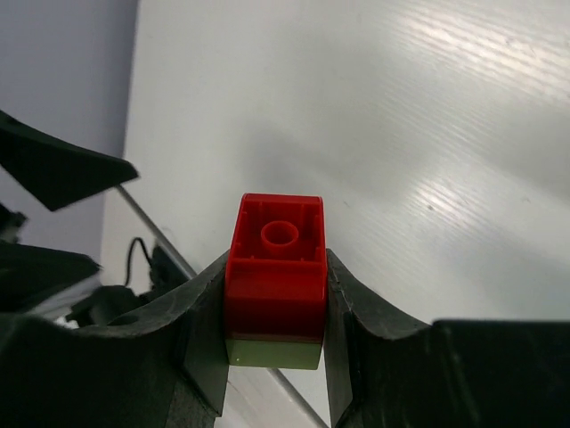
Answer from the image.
Prompt: What's the range from the camera to pixel <261, 185>? Tell me briefly.
Response: From the viewpoint of this photo, pixel <261, 185> is 15.5 in away.

Prompt: What's the range from the camera to pixel <69, 412>? Tell me briefly.
Response: From the viewpoint of this photo, pixel <69, 412> is 1.6 in away.

Prompt: What's the range from the camera to pixel <410, 77>? Tell me briefly.
Response: From the viewpoint of this photo, pixel <410, 77> is 10.3 in away.

Prompt: What's the range from the camera to pixel <181, 315>? Tell me briefly.
Response: From the viewpoint of this photo, pixel <181, 315> is 3.1 in away.

